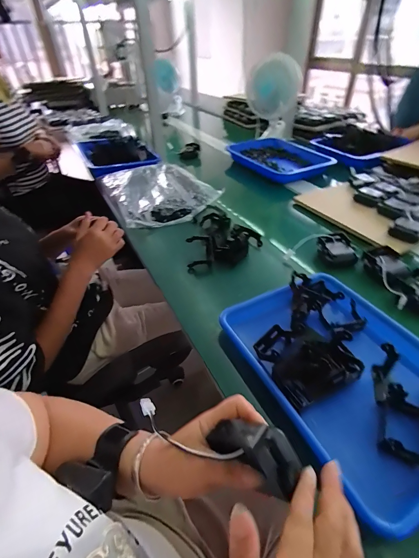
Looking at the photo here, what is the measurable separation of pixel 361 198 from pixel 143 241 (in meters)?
0.624

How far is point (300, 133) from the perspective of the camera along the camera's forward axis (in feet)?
4.547

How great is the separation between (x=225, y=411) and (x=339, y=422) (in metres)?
0.175

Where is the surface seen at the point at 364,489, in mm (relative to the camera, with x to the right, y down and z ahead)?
(170, 231, 315)

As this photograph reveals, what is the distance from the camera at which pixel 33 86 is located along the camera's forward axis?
2.222 meters

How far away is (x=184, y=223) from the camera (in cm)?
77.6

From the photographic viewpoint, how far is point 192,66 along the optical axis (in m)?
1.975

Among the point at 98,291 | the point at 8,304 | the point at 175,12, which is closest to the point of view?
the point at 8,304

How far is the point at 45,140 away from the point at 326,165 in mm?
1361

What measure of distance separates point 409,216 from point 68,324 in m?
0.840

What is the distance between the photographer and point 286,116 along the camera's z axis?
129.0 cm

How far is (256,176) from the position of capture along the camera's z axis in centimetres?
126.0

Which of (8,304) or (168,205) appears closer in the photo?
(8,304)

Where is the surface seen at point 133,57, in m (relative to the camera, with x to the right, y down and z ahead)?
(-0.546, -1.597, 2.085)

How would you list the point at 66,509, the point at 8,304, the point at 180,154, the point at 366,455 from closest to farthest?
the point at 66,509 < the point at 366,455 < the point at 8,304 < the point at 180,154

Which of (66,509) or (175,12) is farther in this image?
(175,12)

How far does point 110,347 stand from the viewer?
2.489 ft

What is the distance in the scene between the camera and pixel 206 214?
792 mm

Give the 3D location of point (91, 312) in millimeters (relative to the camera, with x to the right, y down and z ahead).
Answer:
(-304, 86, 747)

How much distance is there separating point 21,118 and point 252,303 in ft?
5.355

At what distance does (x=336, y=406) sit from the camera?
1.255 feet

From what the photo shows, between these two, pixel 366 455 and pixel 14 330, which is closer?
pixel 366 455

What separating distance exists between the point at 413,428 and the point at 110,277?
856 mm
